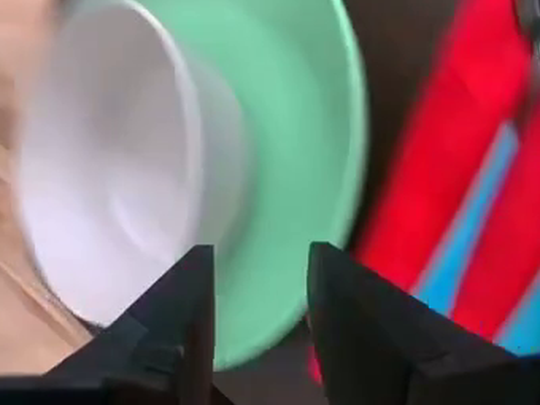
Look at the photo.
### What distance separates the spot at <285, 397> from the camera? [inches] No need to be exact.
Approx. 11 in.

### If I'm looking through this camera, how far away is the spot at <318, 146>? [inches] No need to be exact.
Approx. 10 in.

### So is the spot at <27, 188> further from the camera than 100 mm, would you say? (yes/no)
Yes.

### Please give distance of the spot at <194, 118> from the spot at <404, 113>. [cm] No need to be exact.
Approx. 9 cm.

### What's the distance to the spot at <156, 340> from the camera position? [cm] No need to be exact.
Approx. 6 cm.

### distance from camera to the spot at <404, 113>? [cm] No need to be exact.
Approx. 23 cm.

